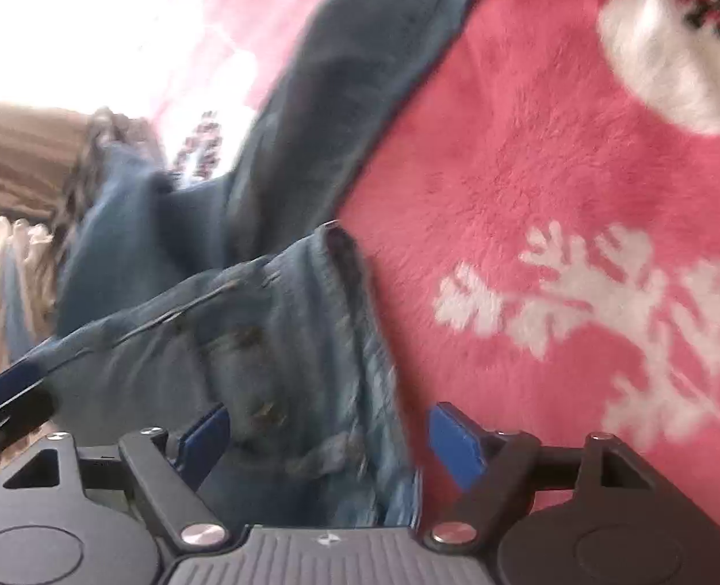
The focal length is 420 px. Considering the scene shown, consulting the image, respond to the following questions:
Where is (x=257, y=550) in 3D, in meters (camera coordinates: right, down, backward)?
(-0.014, 0.037, -0.053)

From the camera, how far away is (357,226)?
0.753 ft

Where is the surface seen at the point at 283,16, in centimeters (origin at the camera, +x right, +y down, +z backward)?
(-6.5, -25.6, -33.5)

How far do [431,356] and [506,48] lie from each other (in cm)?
15.7

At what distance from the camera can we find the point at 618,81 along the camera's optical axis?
14.4 cm

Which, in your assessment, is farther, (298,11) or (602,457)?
(298,11)

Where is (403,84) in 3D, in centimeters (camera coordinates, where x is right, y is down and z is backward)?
(2.6, -11.8, -22.4)

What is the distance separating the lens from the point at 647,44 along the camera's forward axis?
134mm

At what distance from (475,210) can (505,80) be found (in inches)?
2.72

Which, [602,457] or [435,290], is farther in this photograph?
[435,290]

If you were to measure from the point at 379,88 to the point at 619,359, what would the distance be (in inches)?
7.58

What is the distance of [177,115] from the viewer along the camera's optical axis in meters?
0.46

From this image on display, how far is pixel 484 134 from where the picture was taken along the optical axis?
0.614ft

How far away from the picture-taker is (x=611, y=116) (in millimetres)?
147

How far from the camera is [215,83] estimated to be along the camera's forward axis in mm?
400

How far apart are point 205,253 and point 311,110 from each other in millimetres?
122

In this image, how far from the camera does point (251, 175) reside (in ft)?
0.89

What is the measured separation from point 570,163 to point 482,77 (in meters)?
0.07

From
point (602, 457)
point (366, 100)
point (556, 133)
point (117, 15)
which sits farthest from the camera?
point (117, 15)

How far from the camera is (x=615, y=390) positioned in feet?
0.43

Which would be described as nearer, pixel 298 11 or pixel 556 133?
pixel 556 133

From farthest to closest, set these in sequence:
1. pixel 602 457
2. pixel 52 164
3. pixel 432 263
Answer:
pixel 52 164 > pixel 432 263 > pixel 602 457

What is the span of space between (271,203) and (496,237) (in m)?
0.15
